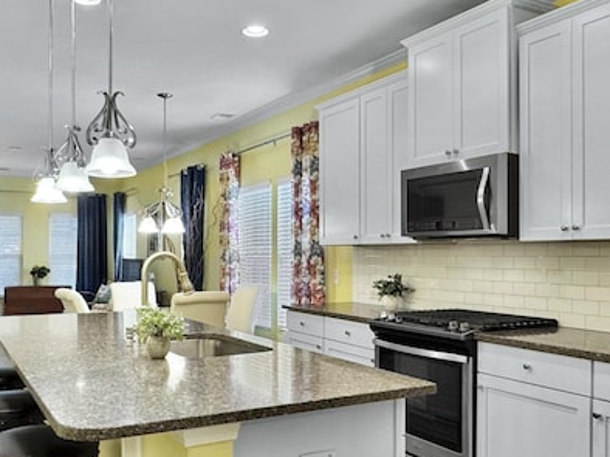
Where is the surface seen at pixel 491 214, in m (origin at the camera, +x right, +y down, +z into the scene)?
(0.98, -0.07, 3.39)

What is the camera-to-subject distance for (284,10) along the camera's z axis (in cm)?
386

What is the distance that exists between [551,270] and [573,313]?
0.27 m

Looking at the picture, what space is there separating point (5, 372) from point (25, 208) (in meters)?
8.66

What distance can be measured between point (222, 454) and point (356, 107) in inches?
136

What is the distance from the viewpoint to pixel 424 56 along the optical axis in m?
3.89

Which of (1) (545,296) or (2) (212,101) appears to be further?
(2) (212,101)

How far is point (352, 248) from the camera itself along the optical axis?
5154 millimetres

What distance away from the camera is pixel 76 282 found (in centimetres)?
1118

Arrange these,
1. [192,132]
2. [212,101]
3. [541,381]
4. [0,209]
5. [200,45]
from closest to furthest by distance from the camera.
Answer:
[541,381]
[200,45]
[212,101]
[192,132]
[0,209]

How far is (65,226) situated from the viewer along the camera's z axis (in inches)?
447

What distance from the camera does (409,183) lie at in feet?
13.0

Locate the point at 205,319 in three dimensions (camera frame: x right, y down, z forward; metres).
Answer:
(-0.87, 0.80, 5.39)

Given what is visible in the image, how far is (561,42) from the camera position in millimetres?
3173

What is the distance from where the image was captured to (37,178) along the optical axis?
3.75 m

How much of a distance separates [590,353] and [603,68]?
1.31 metres

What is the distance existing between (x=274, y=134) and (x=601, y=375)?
13.9ft

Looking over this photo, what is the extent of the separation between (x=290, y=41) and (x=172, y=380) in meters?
3.07

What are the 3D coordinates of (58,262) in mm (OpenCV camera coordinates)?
(-4522, 625, 11223)

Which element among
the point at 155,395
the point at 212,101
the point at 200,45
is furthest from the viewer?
the point at 212,101

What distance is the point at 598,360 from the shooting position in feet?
8.39

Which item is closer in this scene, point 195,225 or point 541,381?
point 541,381

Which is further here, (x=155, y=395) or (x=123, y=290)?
(x=123, y=290)
